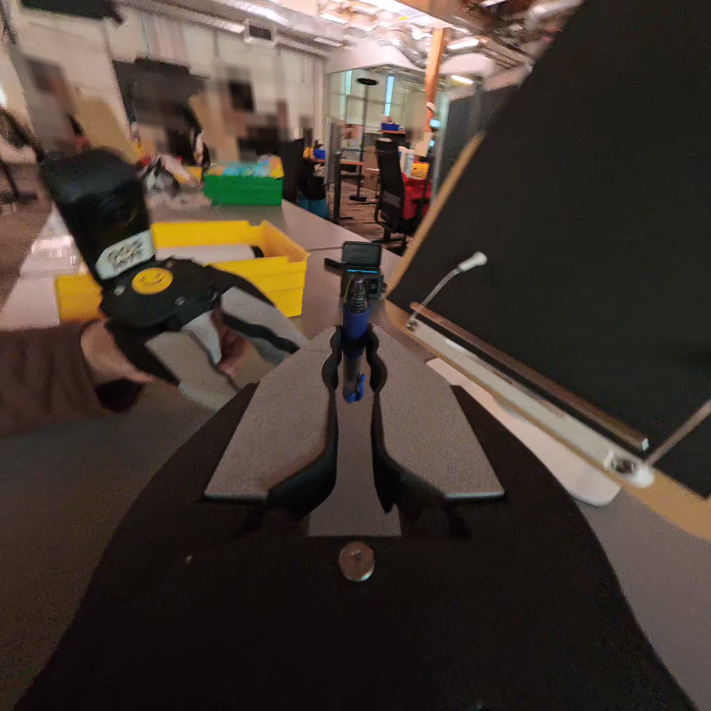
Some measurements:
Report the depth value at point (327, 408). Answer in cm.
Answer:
That's 8.6 centimetres.
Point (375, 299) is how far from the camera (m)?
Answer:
It's roughly 0.566 metres from the lens.
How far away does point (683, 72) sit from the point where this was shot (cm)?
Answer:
It's about 22.2 centimetres away.
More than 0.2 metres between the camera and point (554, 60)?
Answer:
yes
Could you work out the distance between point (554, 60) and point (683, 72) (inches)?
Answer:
Close to 4.3 inches.
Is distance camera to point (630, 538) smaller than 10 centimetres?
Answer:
no
